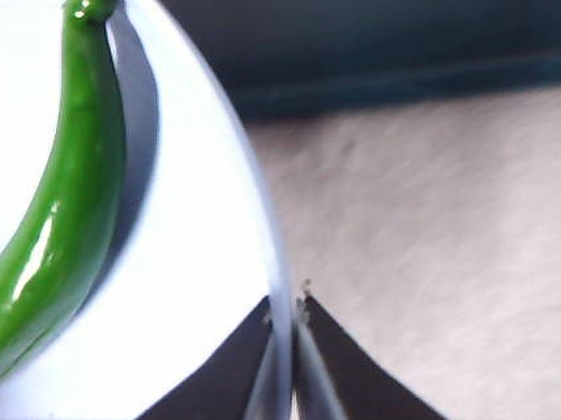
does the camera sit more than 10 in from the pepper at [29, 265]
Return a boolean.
False
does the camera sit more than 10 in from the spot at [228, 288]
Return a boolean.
False
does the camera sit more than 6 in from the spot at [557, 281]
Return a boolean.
True
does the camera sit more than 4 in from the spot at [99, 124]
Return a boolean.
True
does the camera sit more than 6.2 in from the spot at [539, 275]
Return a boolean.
True
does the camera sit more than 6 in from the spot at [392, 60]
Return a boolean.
True
